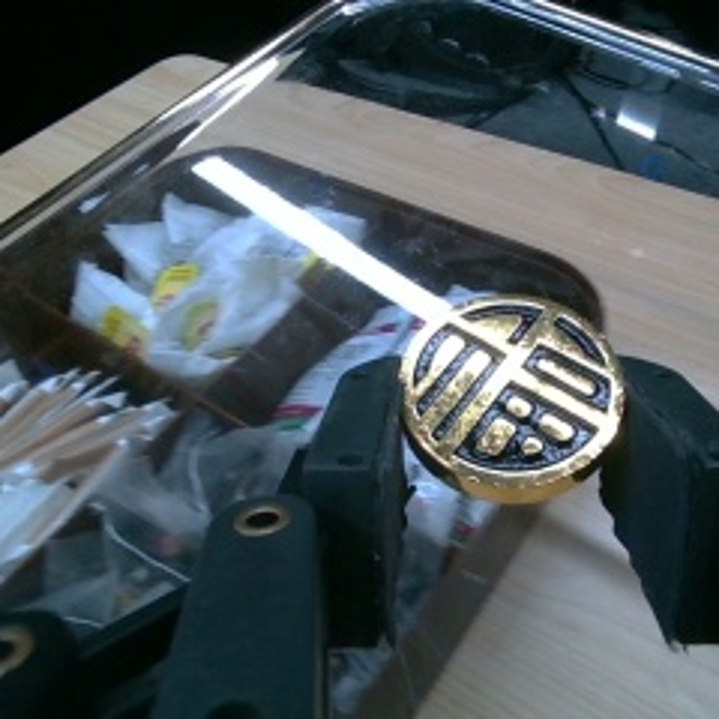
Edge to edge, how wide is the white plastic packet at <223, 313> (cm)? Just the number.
5.6
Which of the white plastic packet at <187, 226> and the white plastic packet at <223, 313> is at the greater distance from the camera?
white plastic packet at <187, 226>
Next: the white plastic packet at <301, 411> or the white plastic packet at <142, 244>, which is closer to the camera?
white plastic packet at <301, 411>
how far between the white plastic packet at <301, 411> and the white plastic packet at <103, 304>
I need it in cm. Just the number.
12.1
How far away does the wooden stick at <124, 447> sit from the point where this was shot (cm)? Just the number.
23.9
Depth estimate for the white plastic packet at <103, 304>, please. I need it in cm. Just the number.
30.1
